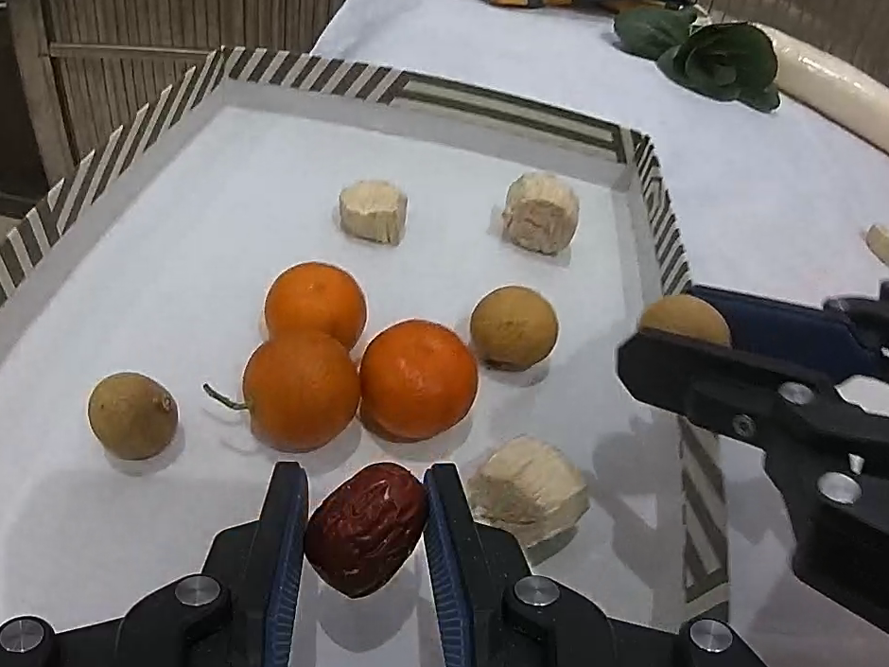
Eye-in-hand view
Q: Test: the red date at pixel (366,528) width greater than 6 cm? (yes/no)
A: no
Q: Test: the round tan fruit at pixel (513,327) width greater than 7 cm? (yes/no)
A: no
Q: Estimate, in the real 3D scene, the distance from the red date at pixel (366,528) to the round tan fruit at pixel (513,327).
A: 0.092 m
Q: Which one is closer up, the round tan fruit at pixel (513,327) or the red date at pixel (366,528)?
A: the red date
